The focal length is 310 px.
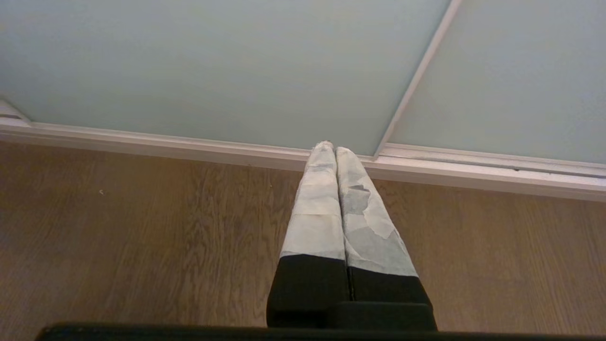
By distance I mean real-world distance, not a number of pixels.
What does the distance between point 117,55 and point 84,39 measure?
46 mm

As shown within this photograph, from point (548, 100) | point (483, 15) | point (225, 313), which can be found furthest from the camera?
point (225, 313)

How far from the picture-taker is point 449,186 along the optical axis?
846 millimetres

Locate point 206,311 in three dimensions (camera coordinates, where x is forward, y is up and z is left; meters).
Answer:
(0.644, -0.297, 0.208)

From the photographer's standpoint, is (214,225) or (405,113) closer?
(405,113)

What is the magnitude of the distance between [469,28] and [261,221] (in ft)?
1.84

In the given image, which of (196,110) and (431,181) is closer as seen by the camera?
(196,110)

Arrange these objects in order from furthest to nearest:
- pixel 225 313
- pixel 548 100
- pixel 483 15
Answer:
pixel 225 313
pixel 548 100
pixel 483 15

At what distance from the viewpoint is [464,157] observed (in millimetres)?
721

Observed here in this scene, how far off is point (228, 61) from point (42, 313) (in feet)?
2.12

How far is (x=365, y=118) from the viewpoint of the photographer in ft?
1.98

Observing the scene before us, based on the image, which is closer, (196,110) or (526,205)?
(196,110)

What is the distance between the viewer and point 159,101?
611mm

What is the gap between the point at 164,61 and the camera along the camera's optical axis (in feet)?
1.65

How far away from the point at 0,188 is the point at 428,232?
1072 mm

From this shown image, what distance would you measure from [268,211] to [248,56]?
15.26 inches

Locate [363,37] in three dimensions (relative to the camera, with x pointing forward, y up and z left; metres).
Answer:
(0.430, 0.190, -0.084)

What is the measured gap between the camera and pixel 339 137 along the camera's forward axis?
0.67 meters

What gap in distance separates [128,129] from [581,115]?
0.96 metres

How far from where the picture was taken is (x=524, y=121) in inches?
23.16

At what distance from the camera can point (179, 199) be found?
74.9 cm

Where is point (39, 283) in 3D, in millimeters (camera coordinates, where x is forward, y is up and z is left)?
(650, -242, 571)

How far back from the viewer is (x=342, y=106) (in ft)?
1.89
